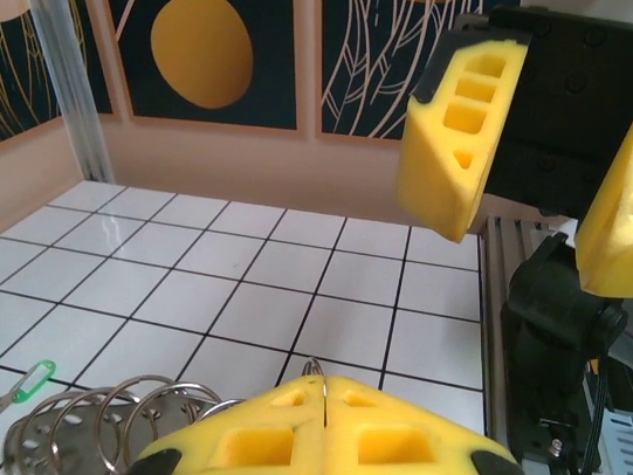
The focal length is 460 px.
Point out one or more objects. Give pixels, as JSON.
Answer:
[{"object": "rings", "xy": [55, 445]}]

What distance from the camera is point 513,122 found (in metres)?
0.17

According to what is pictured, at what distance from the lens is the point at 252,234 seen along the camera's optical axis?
27.35 inches

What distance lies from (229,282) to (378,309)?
0.19 meters

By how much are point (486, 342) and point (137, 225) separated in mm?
525

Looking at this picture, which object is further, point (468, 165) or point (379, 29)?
point (379, 29)

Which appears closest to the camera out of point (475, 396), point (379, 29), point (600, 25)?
point (600, 25)

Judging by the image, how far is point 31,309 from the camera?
21.88 inches

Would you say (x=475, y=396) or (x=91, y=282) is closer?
(x=475, y=396)

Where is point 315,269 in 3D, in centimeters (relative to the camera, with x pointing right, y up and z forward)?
(-0.2, -4.3, 62.2)

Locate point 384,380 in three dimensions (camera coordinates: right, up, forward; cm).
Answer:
(6.8, -14.4, 46.8)

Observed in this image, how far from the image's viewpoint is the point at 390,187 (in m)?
0.76

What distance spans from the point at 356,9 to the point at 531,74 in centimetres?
54.3

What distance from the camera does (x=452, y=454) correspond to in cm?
6.3

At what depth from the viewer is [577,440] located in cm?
39.8

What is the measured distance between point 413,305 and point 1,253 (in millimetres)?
578

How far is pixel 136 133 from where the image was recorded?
0.84m

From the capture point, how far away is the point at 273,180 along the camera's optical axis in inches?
31.81
